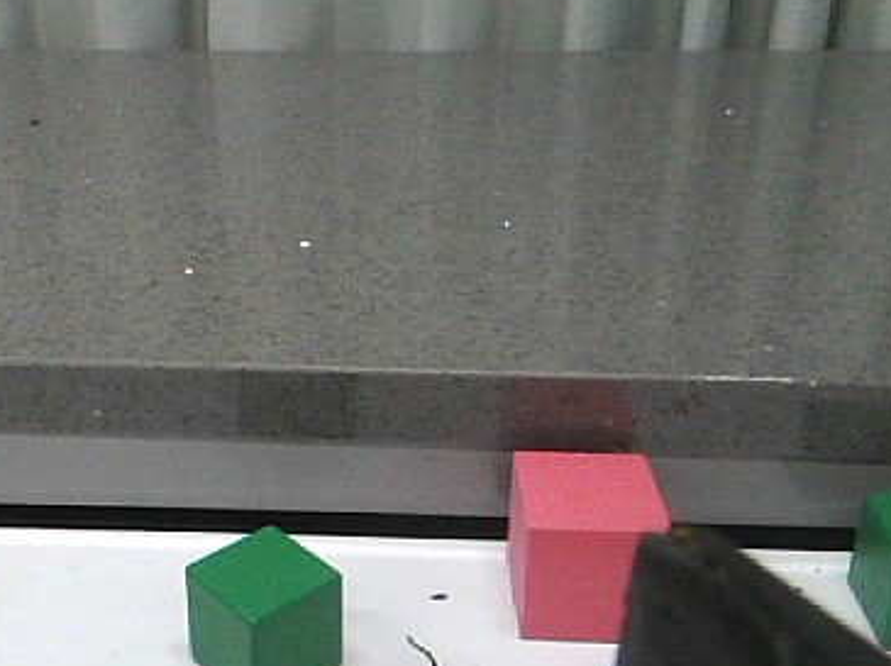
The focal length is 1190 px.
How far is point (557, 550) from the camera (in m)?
0.506
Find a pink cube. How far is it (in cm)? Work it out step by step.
Position in the image: (582, 506)
Edges: (585, 640), (590, 455)
Size in pixels = √((590 - 585)² + (640 - 455)²) = 185 px
Actual size ≈ 8.1 cm
Distance = focal length · actual size / size in pixels = 1190 · 8.1 / 185 = 52.1 cm
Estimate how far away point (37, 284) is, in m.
0.653
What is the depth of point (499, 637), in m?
0.531
